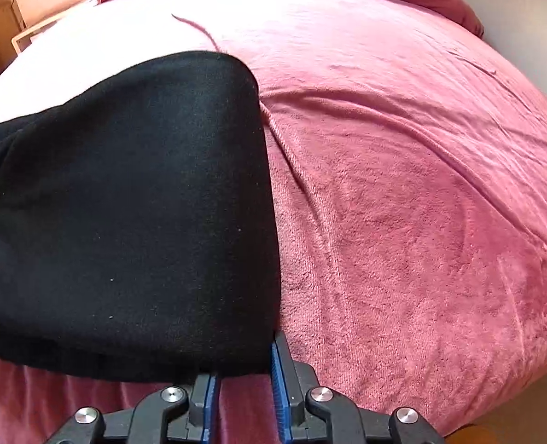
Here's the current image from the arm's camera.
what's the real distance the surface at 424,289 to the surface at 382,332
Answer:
That's roughly 1.6 inches.
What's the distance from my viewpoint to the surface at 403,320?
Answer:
Close to 5.4 inches.
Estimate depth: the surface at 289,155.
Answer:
It's about 6.9 inches away.
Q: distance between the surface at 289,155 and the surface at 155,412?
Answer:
roughly 6.1 inches
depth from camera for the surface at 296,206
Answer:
About 6.3 inches from the camera.
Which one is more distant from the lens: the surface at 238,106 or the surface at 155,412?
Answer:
The farther one is the surface at 238,106.
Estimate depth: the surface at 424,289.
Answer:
That's 5.9 inches.
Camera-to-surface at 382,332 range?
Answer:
About 5.2 inches from the camera.
